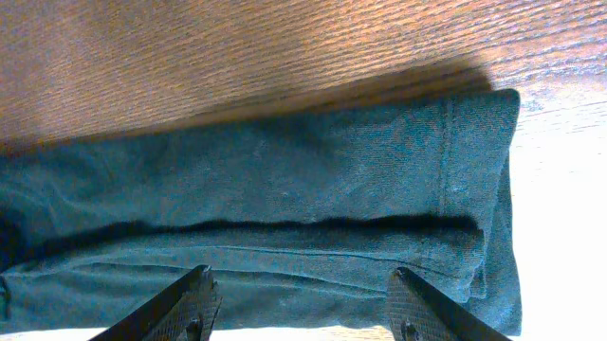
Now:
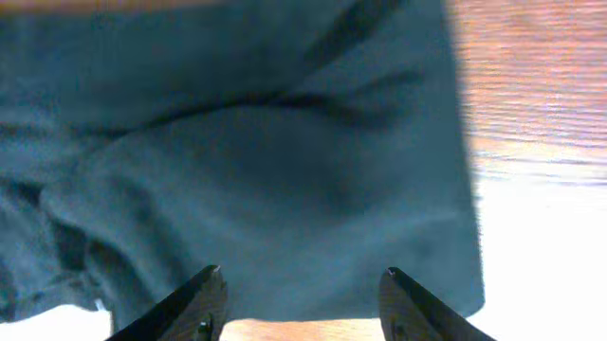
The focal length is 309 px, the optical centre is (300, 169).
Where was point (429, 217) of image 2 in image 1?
[232, 183]
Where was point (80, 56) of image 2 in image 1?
out of view
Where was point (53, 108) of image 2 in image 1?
out of view
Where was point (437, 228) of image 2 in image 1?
[244, 191]
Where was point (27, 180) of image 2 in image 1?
out of view
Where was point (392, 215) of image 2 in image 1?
[204, 189]
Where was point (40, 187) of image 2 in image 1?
out of view
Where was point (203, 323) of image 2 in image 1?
on the gripper
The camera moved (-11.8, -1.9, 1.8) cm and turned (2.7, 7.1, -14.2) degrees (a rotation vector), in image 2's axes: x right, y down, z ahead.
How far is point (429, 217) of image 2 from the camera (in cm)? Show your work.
Match in image 1: (232, 183)
Lens distortion: small
With the camera's turn undone = (232, 183) rotated by (-2.7, -7.1, 14.2) degrees = (187, 176)
Disparity in x = 187 − 429 = -242 px
Pixels from centre = 187 − 300 = -113 px
Depth = (focal length × move right − pixels from centre × move ahead) ÷ disparity = (309 × (-11.8) − (-113) × 1.8) ÷ (-242) = (-3646.2 − (-203.4)) ÷ (-242) = -3442.8 ÷ (-242) = 14.2 cm
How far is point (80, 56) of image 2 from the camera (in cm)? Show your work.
Match in image 1: out of view, so can't triangulate
Depth by eye ≈ 16.4 cm
